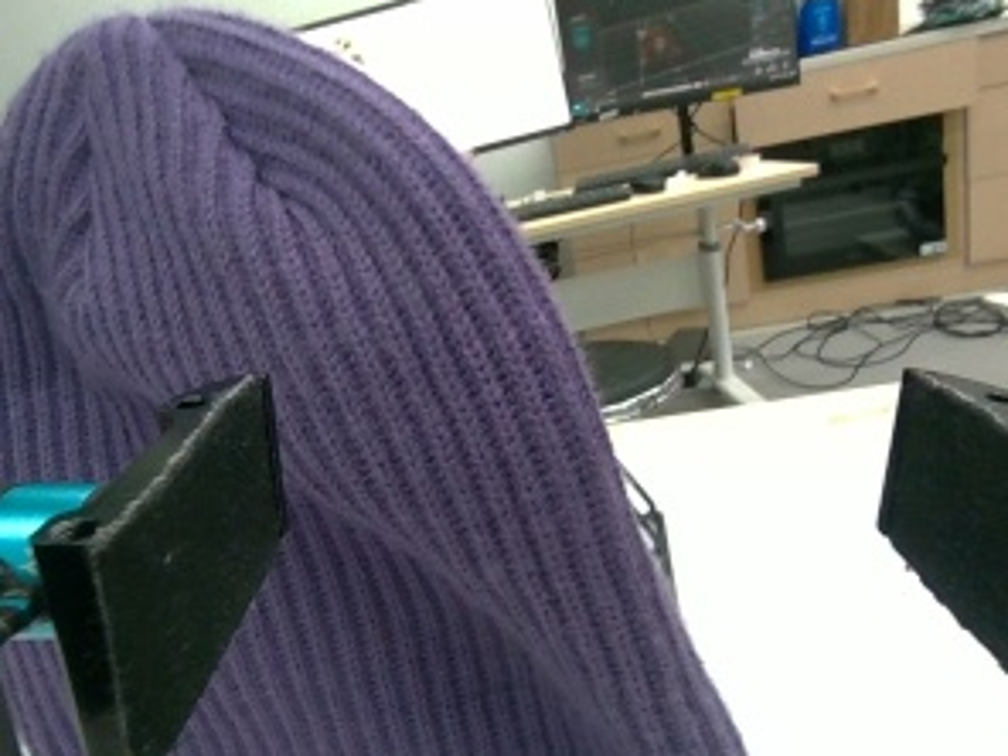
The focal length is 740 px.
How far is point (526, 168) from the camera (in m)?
2.653
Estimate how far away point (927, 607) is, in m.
0.265
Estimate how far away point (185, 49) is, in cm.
15.3
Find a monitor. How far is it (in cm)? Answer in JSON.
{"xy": [675, 39], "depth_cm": 173.8}
